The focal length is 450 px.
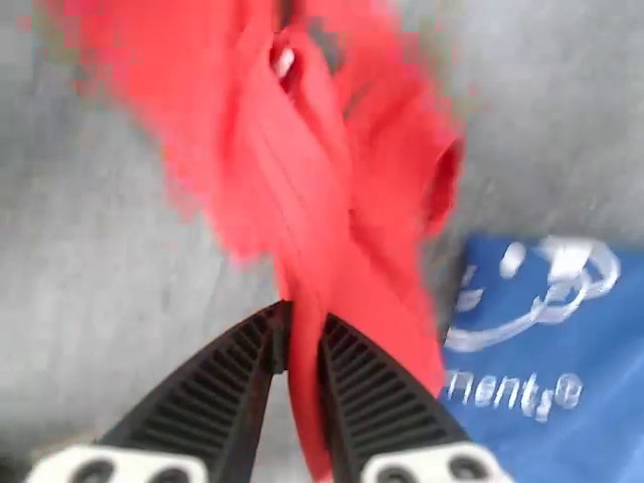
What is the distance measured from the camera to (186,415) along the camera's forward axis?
0.087 m

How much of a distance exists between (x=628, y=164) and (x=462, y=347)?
0.131 meters

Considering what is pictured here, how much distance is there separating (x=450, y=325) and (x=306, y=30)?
16.3 centimetres

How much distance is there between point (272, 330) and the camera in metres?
0.121

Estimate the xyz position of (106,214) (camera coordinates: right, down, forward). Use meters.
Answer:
(-0.113, -0.014, 0.228)

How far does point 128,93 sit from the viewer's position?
0.205m

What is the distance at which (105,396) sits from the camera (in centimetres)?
25.9

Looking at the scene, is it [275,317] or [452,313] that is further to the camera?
[452,313]

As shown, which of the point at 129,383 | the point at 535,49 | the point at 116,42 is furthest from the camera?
the point at 129,383

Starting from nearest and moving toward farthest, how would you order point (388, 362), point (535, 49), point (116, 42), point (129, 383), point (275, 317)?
point (388, 362)
point (275, 317)
point (116, 42)
point (535, 49)
point (129, 383)

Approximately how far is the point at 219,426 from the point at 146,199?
0.551ft

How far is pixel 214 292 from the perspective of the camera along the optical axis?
0.245 metres

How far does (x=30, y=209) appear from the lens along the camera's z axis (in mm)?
224

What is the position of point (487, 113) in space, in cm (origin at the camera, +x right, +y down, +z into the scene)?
(7.8, -6.4, 22.8)

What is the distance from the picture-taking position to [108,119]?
0.215m

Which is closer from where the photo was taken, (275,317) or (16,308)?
(275,317)

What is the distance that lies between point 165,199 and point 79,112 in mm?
55

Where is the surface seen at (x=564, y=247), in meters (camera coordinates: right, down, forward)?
(0.117, 0.003, 0.230)

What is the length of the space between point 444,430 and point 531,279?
0.165m

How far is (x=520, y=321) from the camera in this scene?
9.27 inches

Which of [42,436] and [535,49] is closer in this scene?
[535,49]

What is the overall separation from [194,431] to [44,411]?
0.759 ft

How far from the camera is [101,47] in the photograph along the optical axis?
0.201m
